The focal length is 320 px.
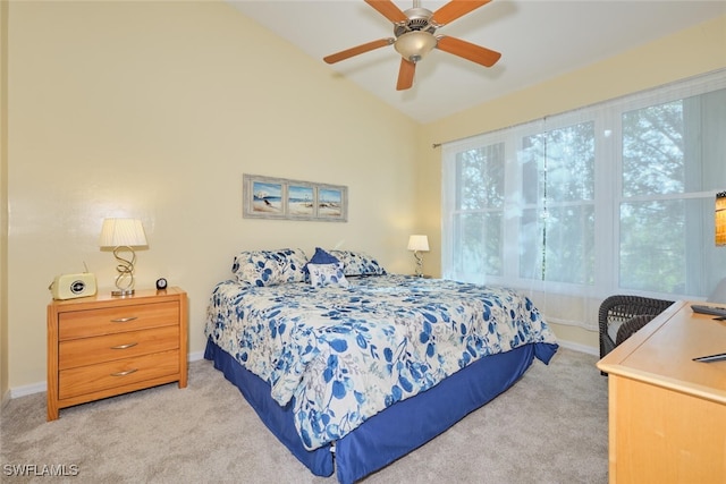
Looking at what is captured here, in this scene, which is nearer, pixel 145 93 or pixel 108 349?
pixel 108 349

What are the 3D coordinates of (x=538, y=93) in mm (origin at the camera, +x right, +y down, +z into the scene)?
(1888, -1600, 3439)

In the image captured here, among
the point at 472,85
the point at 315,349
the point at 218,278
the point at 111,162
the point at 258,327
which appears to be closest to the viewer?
the point at 315,349

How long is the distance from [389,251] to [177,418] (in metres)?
3.06

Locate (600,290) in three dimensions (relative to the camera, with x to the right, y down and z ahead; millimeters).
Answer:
(2225, 457, 2990)

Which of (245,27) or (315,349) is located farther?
(245,27)

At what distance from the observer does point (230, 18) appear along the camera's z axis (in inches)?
123

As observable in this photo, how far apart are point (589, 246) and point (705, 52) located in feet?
5.56

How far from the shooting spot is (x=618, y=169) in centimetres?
289

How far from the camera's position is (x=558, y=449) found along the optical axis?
66.3 inches

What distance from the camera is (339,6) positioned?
9.29 feet

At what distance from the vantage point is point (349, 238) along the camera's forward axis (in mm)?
4016

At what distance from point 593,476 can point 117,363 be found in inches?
110

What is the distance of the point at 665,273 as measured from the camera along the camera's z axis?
2.66 meters

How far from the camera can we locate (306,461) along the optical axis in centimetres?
150

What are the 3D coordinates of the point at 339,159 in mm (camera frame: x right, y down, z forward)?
(-286, -1018, 3928)

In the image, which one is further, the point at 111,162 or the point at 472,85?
the point at 472,85

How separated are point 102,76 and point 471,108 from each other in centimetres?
378

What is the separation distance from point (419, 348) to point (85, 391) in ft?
6.94

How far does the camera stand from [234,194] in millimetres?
3154

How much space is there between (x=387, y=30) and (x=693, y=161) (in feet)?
9.08

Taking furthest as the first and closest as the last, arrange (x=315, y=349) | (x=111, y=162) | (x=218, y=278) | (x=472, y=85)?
(x=472, y=85) → (x=218, y=278) → (x=111, y=162) → (x=315, y=349)

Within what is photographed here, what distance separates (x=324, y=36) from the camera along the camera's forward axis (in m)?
3.28
